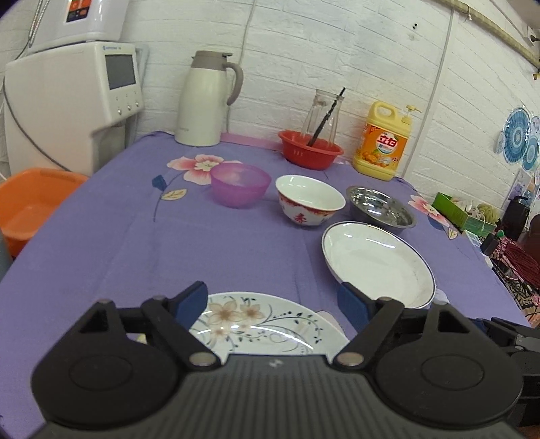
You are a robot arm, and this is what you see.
how far away is the white thermos jug at [206, 101] from the camera in this shot
Report lengths in cm.
54.3 cm
What's the depth to the flowered plate at [263, 324] in cm?
20.3 cm
Tell me which of the steel bowl at [381, 209] and the red basin at [311, 148] is more distant from the lens.
The red basin
For this image, determine the depth of the yellow detergent bottle at [381, 145]. Report lengths in cm.
67.1 cm
